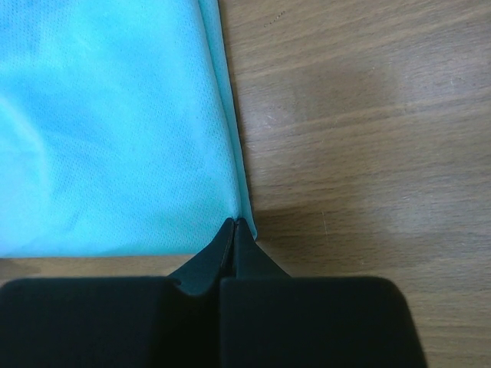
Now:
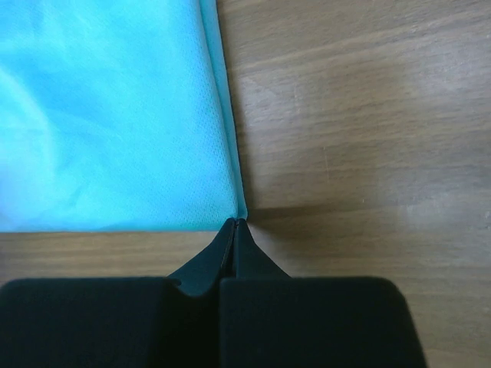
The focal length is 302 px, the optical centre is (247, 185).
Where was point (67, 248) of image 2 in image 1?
hidden
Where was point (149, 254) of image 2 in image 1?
hidden
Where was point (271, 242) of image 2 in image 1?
hidden
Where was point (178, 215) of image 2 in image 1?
hidden
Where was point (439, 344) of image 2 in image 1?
out of view
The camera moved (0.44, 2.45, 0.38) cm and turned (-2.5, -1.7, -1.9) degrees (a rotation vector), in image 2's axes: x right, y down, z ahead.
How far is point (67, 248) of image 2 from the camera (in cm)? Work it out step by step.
Same point in image 1: hidden, so can't triangulate
Depth ≈ 21.6 cm
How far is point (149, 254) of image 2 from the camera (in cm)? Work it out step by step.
Same point in image 1: hidden, so can't triangulate
Depth ≈ 18.9 cm
